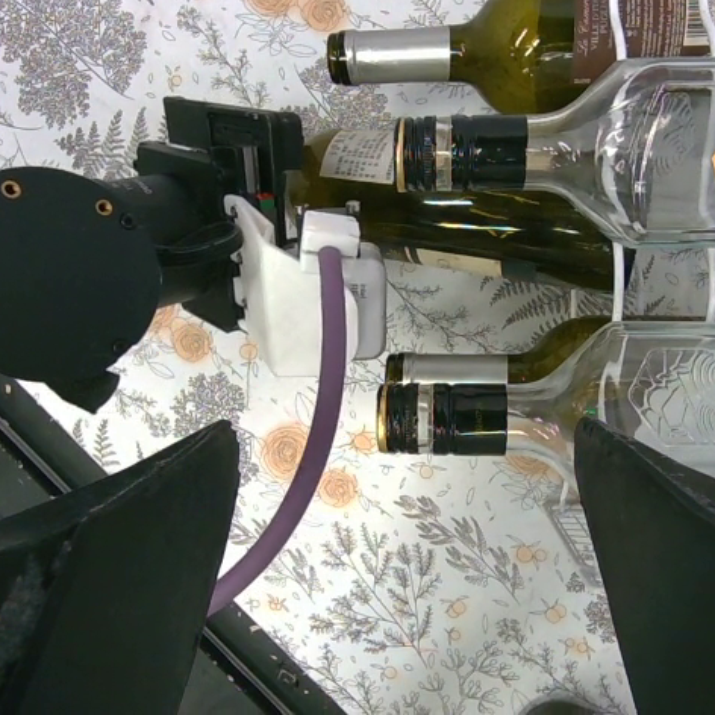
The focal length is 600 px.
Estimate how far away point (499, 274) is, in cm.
33.0
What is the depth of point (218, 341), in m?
0.424
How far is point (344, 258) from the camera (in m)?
0.209
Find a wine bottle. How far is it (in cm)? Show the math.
Pixel: (682, 150)
Endpoints: (637, 60), (638, 246)
Size in the image = sqrt((638 - 637)**2 + (246 - 60)**2) = 186 px
Physical size ~ 6.4 cm
Distance from the camera = focal length * physical size / size in the image = 600 * 6.4 / 186 = 20.6 cm
